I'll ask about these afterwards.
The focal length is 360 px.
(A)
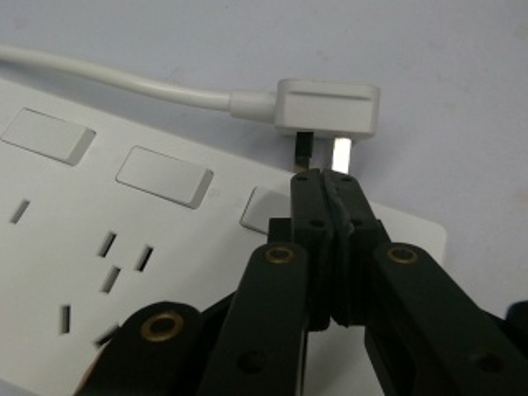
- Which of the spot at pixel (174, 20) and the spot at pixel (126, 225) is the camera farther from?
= spot at pixel (174, 20)
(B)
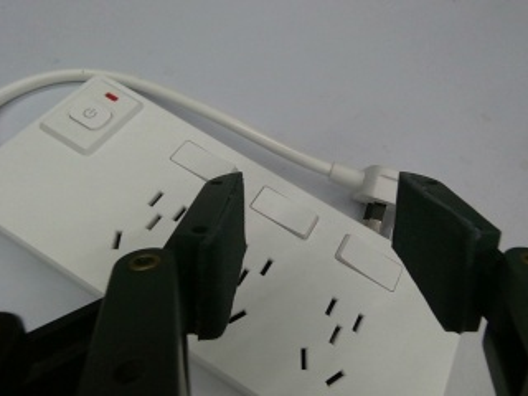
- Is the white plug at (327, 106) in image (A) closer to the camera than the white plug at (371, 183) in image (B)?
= yes
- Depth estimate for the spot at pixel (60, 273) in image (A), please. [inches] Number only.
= 4.4
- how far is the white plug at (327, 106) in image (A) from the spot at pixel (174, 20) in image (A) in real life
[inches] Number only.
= 4.0
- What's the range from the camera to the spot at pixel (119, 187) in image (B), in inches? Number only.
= 6.4
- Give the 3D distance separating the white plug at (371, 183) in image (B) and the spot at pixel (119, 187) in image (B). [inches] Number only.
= 4.5
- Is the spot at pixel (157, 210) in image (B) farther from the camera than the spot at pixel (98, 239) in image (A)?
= yes
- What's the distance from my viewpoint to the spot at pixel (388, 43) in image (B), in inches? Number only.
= 10.3
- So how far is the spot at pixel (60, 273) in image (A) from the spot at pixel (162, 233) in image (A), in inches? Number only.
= 1.2
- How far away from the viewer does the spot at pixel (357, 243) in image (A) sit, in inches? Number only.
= 3.1
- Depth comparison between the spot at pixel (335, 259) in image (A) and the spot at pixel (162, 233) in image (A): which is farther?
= spot at pixel (162, 233) in image (A)
